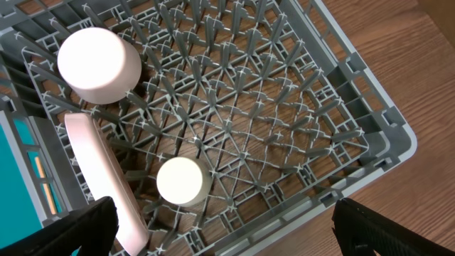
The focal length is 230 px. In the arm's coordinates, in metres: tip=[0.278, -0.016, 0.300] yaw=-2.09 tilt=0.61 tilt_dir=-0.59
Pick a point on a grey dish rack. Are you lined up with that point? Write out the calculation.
Grey dish rack: pixel (308, 117)
Going straight down, the gripper lands at: (217, 179)
Offset right in the picture ≈ 0.142 m
Offset up in the picture ≈ 0.097 m
Picture right, in the arm's axes = (cos(yaw), sin(yaw)) = (cos(-2.09), sin(-2.09)) = (-0.496, -0.868)
Picture up, in the arm's axes = (-sin(yaw), cos(yaw)) = (0.868, -0.496)
Move = offset right · picture right + offset up · picture up = 0.142 · (-0.496, -0.868) + 0.097 · (0.868, -0.496) = (0.014, -0.171) m
Target = tip + move = (0.278, -0.016) + (0.014, -0.171) = (0.292, -0.187) m
Length of the move = √(0.014² + (-0.171)²) = 0.172 m
Lined up (within 0.02 m)? 0.172 ≥ 0.02, so no
